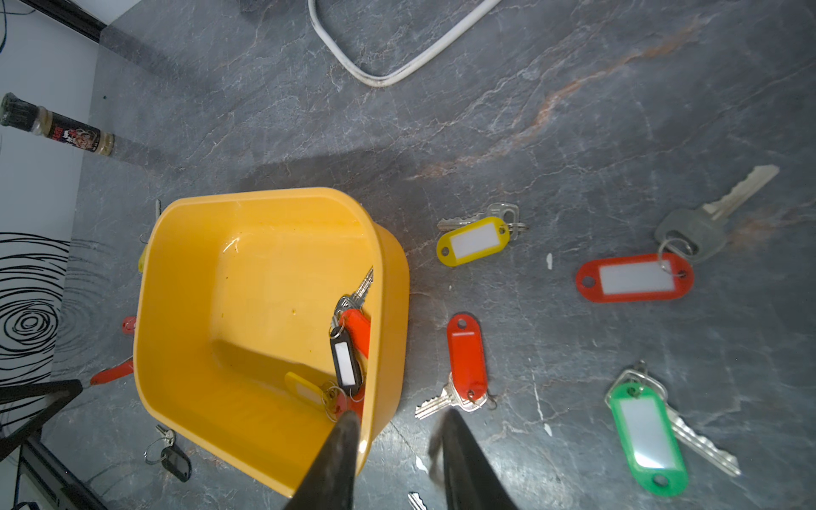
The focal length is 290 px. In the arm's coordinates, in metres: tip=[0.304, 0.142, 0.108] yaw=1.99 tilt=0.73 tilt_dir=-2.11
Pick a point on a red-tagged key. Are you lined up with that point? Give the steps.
Red-tagged key: pixel (466, 349)
Going straight down, the gripper lands at: (472, 356)
Offset right in the image ~ -0.004 m
Offset up in the image ~ 0.004 m
Image right, in the arm's axes = (cos(yaw), sin(yaw)) = (cos(1.99), sin(1.99)) = (-0.407, 0.913)
Image up, in the arm's axes = (-sin(yaw), cos(yaw)) = (-0.913, -0.407)
Move = offset right * image right + offset up * image up = -0.004 * (-0.407, 0.913) + 0.004 * (-0.913, -0.407) = (-0.002, -0.005) m
New position = tip + move = (0.304, 0.142) + (-0.002, -0.005) = (0.302, 0.137) m
Distance to move = sqrt((-0.002)**2 + (-0.005)**2) = 0.005 m
Lined up (within 0.02 m)? 0.005 < 0.02, so yes
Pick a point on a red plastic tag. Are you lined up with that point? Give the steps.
Red plastic tag: pixel (624, 279)
Going straight down, the gripper lands at: (472, 356)
Offset right in the image ~ 0.081 m
Offset up in the image ~ 0.045 m
Image right, in the arm's axes = (cos(yaw), sin(yaw)) = (cos(1.99), sin(1.99)) = (-0.407, 0.913)
Image up, in the arm's axes = (-sin(yaw), cos(yaw)) = (-0.913, -0.407)
Move = offset right * image right + offset up * image up = 0.081 * (-0.407, 0.913) + 0.045 * (-0.913, -0.407) = (-0.074, 0.056) m
New position = tip + move = (0.304, 0.142) + (-0.074, 0.056) = (0.230, 0.198) m
Distance to move = sqrt((-0.074)**2 + 0.056**2) = 0.093 m
Lined up (within 0.02 m)? 0.093 >= 0.02, so no
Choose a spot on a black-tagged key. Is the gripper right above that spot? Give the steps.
Black-tagged key: pixel (174, 459)
Going straight down, the gripper lands at: (472, 356)
Offset right in the image ~ -0.326 m
Offset up in the image ~ -0.135 m
Image right, in the arm's axes = (cos(yaw), sin(yaw)) = (cos(1.99), sin(1.99)) = (-0.407, 0.913)
Image up, in the arm's axes = (-sin(yaw), cos(yaw)) = (-0.913, -0.407)
Move = offset right * image right + offset up * image up = -0.326 * (-0.407, 0.913) + (-0.135) * (-0.913, -0.407) = (0.256, -0.243) m
New position = tip + move = (0.304, 0.142) + (0.256, -0.243) = (0.560, -0.101) m
Distance to move = sqrt(0.256**2 + (-0.243)**2) = 0.353 m
Lined up (within 0.02 m)? 0.353 >= 0.02, so no
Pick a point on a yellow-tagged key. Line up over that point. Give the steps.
Yellow-tagged key: pixel (480, 239)
Going straight down, the gripper lands at: (472, 356)
Offset right in the image ~ 0.007 m
Offset up in the image ~ 0.069 m
Image right, in the arm's axes = (cos(yaw), sin(yaw)) = (cos(1.99), sin(1.99)) = (-0.407, 0.913)
Image up, in the arm's axes = (-sin(yaw), cos(yaw)) = (-0.913, -0.407)
Move = offset right * image right + offset up * image up = 0.007 * (-0.407, 0.913) + 0.069 * (-0.913, -0.407) = (-0.066, -0.022) m
New position = tip + move = (0.304, 0.142) + (-0.066, -0.022) = (0.238, 0.120) m
Distance to move = sqrt((-0.066)**2 + (-0.022)**2) = 0.070 m
Lined up to begin with (within 0.02 m)? 0.070 >= 0.02, so no
